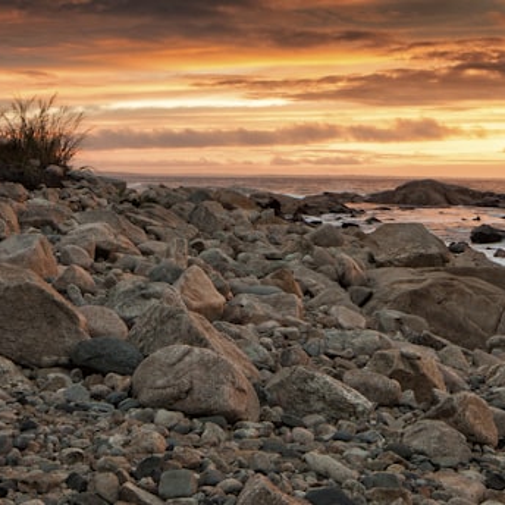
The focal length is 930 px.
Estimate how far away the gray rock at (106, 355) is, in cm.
500.8
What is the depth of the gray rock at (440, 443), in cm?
453.1
